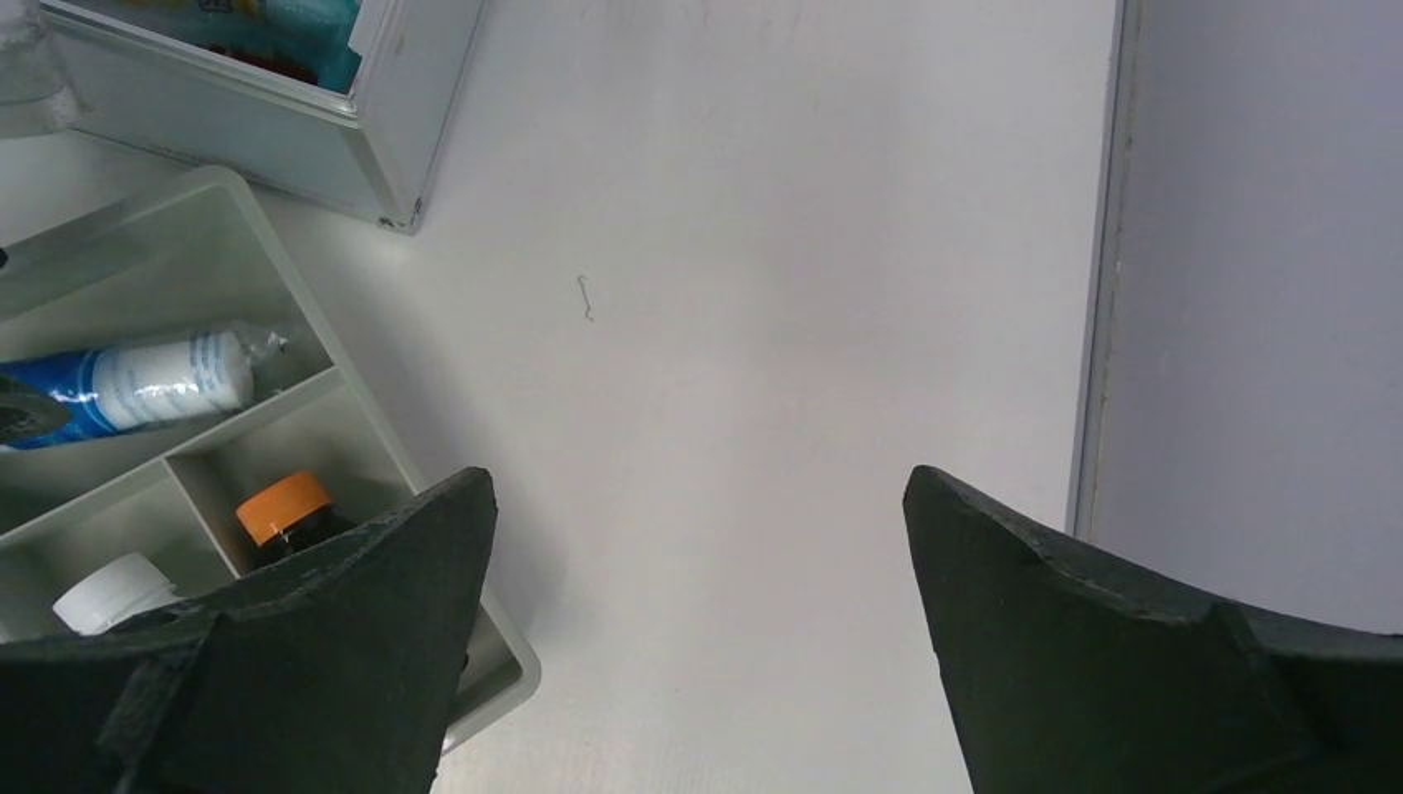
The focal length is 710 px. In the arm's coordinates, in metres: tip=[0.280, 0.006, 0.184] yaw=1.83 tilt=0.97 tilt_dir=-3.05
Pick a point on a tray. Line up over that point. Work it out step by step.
Tray: pixel (133, 273)
Spot straight below the gripper: (604, 458)
Offset right in the picture ≈ -0.189 m
Offset up in the picture ≈ 0.075 m
Picture right, in the arm's axes = (cos(yaw), sin(yaw)) = (cos(1.83), sin(1.83)) = (-0.256, 0.967)
Picture up, in the arm's axes = (-sin(yaw), cos(yaw)) = (-0.967, -0.256)
Move = offset right × picture right + offset up × picture up = -0.189 × (-0.256, 0.967) + 0.075 × (-0.967, -0.256) = (-0.024, -0.202) m
New position = tip + move = (0.280, 0.006) + (-0.024, -0.202) = (0.256, -0.196) m
Length of the move = √((-0.024)² + (-0.202)²) = 0.203 m
Lined up to begin with (within 0.02 m)? 0.203 ≥ 0.02, so no
